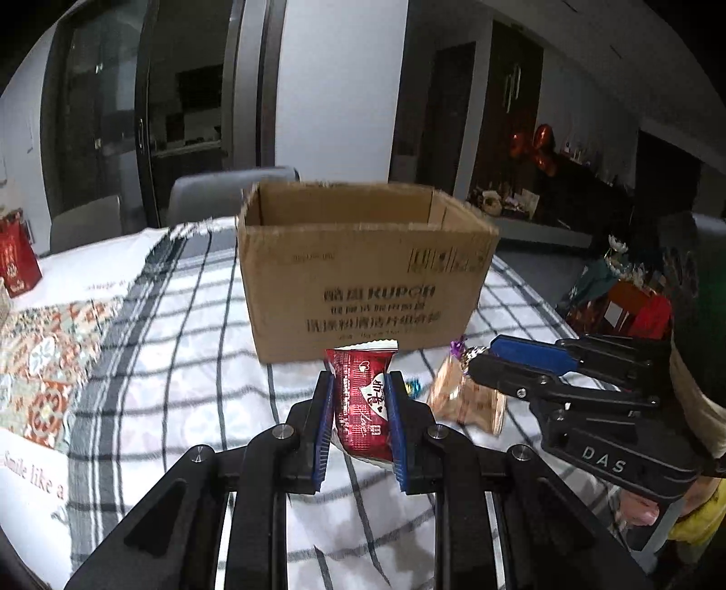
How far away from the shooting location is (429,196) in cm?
34.5

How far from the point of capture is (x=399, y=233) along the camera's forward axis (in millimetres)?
211

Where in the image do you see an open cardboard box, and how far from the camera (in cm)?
(363, 282), 23.4 cm

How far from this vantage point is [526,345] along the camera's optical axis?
149 mm

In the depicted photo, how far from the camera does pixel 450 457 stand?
0.218 feet

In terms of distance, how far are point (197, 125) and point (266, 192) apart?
3644 millimetres

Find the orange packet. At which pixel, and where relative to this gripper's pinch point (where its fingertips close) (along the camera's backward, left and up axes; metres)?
(467, 400), offset (-0.101, -0.099, -0.049)

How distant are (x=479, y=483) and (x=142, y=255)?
653mm

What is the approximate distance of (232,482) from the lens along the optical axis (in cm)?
6.2

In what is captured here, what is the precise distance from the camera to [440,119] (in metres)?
2.55

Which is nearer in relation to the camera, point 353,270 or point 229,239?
point 353,270

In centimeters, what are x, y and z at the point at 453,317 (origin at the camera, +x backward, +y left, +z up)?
(-28.9, -10.1, -0.9)

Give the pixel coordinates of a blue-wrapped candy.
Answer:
(413,386)

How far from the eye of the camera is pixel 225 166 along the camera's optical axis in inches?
53.34

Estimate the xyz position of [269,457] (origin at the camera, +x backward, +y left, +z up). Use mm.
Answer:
(-66, 25, -41)

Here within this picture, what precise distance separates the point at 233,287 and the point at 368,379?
0.34 metres

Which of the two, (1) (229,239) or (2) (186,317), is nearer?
(2) (186,317)

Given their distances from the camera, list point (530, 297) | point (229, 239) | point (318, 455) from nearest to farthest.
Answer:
point (318, 455), point (530, 297), point (229, 239)

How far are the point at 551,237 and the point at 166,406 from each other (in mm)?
3200

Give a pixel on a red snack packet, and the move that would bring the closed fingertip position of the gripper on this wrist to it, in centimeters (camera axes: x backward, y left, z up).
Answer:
(363, 403), offset (2.3, -0.2, -0.4)

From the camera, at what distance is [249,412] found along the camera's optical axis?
0.23m
